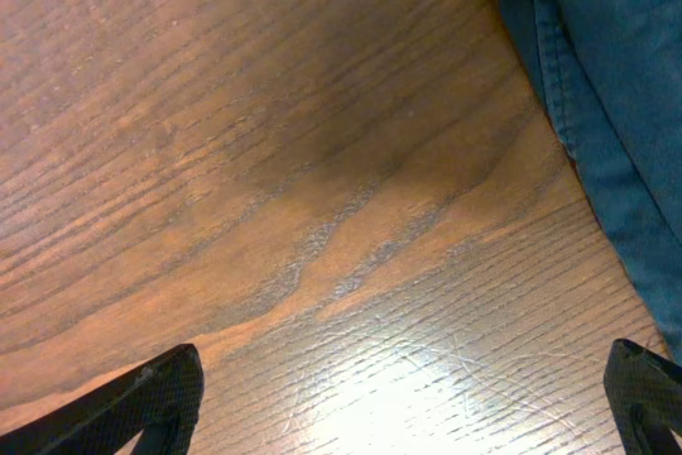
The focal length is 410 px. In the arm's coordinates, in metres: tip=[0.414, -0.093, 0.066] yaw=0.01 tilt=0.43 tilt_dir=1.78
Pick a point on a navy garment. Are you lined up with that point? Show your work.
Navy garment: pixel (670, 80)
Spot straight below the gripper: (417, 308)
Offset right in the picture ≈ 0.095 m
Offset up in the picture ≈ 0.091 m
Picture right, in the arm's axes = (cos(yaw), sin(yaw)) = (cos(0.01), sin(0.01)) = (1.000, 0.010)
Picture up, in the arm's axes = (-sin(yaw), cos(yaw)) = (-0.010, 1.000)
Move = offset right · picture right + offset up · picture up = 0.095 · (1.000, 0.010) + 0.091 · (-0.010, 1.000) = (0.094, 0.092) m
Target = tip + move = (0.414, -0.093) + (0.094, 0.092) = (0.508, -0.001) m
Distance to move = √(0.094² + 0.092²) = 0.132 m
Lined up (within 0.02 m)? 0.132 ≥ 0.02, so no
